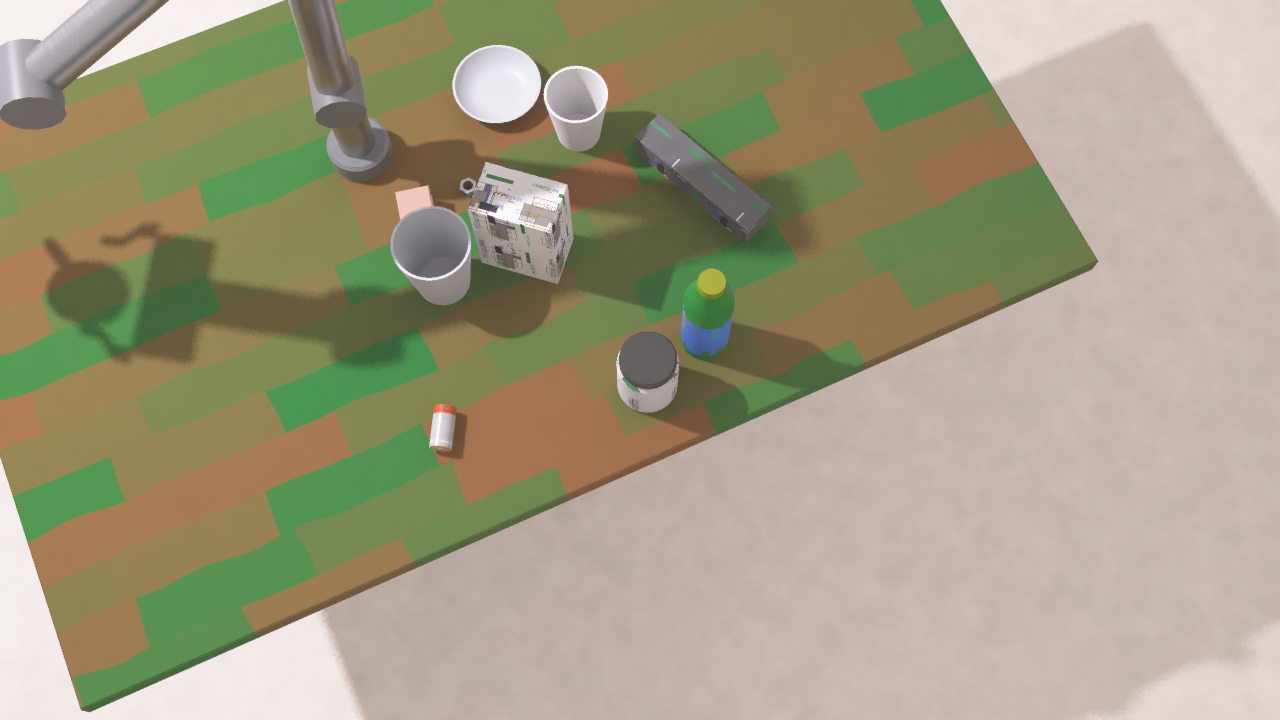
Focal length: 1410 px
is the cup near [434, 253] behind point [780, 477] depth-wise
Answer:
no
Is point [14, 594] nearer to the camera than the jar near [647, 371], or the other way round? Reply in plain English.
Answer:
Looks like the jar near [647, 371].
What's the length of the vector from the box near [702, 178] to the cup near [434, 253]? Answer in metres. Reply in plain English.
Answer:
Just about 0.34 m.
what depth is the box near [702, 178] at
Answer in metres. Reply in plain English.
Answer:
1.70 m.
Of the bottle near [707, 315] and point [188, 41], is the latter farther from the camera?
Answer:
yes
